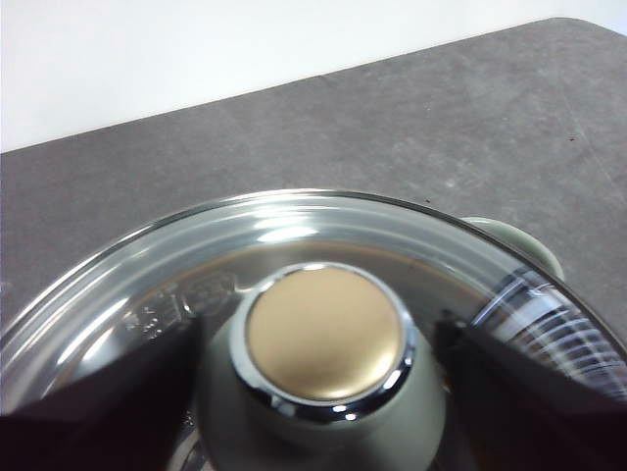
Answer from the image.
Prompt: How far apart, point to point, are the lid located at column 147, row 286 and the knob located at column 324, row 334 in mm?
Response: 139 mm.

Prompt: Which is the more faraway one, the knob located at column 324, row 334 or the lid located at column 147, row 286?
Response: The lid.

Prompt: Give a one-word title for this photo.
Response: Lid

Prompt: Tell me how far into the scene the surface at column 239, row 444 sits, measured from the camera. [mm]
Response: 106 mm.

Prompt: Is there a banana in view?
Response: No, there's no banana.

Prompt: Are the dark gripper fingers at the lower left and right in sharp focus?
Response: No, the dark shapes at the lower left and right look blurry.

